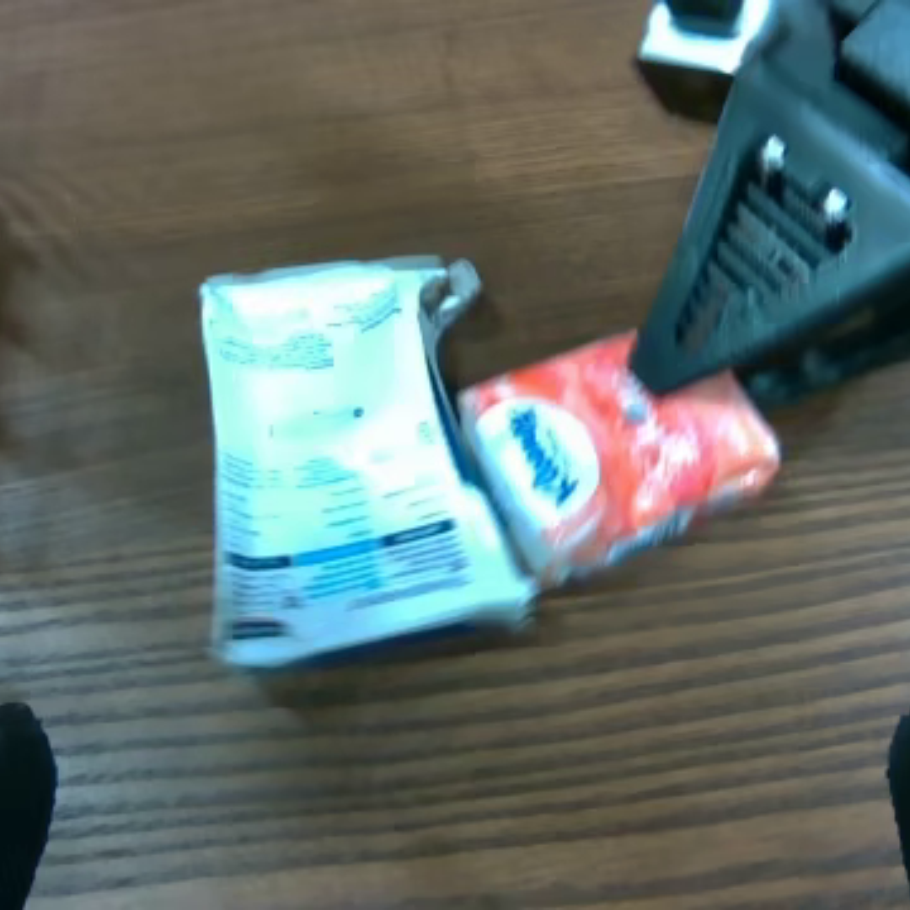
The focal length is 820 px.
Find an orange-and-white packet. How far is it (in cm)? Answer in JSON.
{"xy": [612, 463], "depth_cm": 21.5}
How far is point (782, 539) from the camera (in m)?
0.23
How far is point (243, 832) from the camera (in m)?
0.20
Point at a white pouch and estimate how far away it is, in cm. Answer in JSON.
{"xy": [365, 559], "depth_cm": 20.3}
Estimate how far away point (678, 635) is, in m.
0.22
